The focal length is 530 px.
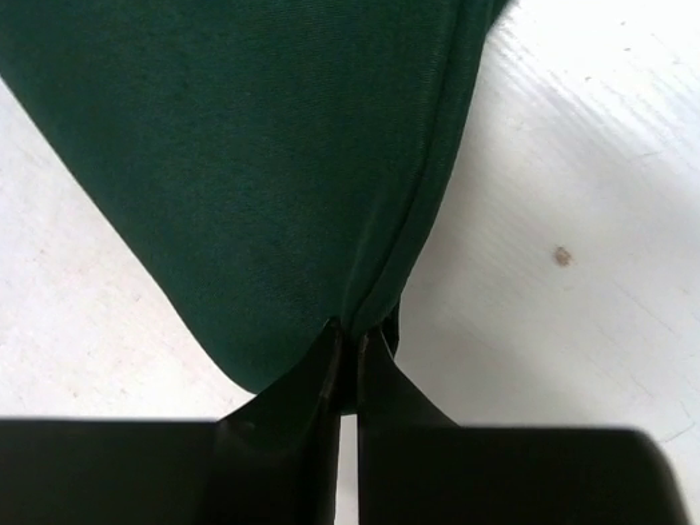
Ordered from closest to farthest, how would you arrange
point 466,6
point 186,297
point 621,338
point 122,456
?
point 122,456 → point 466,6 → point 621,338 → point 186,297

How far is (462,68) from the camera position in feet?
0.488

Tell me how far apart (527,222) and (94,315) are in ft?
0.562

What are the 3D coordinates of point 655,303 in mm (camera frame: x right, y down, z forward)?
(98, 13, 162)

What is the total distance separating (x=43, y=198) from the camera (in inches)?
8.12

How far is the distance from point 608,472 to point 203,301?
17.1cm

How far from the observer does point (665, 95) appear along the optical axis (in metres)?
0.146

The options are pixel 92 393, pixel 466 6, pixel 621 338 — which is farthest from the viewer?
pixel 92 393

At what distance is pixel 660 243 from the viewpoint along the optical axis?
157mm

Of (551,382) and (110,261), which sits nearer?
(551,382)

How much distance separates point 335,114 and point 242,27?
3.9 cm

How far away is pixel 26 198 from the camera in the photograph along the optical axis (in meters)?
0.208

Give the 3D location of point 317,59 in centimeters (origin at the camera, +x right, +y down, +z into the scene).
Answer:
(-1.0, -6.1, 15.8)

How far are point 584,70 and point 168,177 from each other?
136 mm

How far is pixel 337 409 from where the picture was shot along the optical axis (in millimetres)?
85

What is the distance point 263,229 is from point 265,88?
44mm

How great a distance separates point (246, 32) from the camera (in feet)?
0.529

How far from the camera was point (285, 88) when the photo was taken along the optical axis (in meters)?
0.163

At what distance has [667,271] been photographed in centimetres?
15.8

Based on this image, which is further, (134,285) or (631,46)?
(134,285)

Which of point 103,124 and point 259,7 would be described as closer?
point 259,7

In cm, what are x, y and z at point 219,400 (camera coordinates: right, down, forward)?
(-5.2, 5.5, 21.2)
